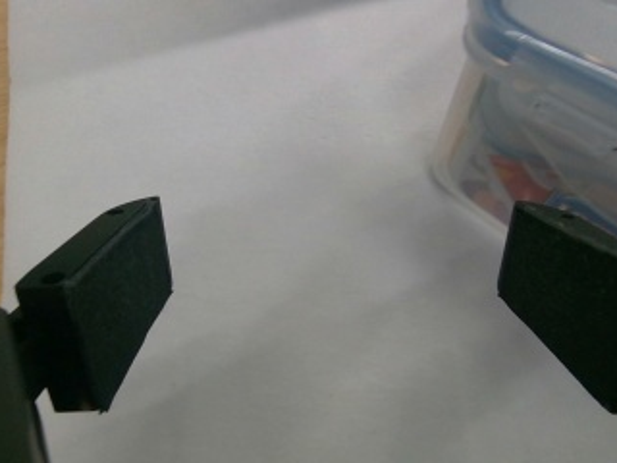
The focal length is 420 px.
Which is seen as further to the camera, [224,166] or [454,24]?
[454,24]

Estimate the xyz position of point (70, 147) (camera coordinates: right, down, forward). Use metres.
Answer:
(-0.096, -0.034, 0.167)

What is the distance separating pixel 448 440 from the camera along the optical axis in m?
0.11

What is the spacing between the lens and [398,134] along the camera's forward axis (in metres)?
0.17

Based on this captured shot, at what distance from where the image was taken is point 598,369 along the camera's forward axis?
77mm

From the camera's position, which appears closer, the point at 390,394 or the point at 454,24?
the point at 390,394

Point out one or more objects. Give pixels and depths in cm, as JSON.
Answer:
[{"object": "large container", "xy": [592, 116], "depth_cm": 9.6}]

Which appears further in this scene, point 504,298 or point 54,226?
point 54,226

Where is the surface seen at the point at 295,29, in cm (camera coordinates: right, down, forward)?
(-0.6, -10.0, 20.6)

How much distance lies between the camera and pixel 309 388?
0.394 feet

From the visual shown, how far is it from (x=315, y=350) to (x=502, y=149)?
0.276 ft

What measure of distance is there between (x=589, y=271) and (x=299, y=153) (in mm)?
111

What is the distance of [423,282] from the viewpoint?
0.14 metres

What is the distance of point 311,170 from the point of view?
16.2 centimetres

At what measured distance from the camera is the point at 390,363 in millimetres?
124

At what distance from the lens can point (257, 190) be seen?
15.7 centimetres

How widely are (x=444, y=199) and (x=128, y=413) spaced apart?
0.12 meters

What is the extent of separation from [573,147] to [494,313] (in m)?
0.06
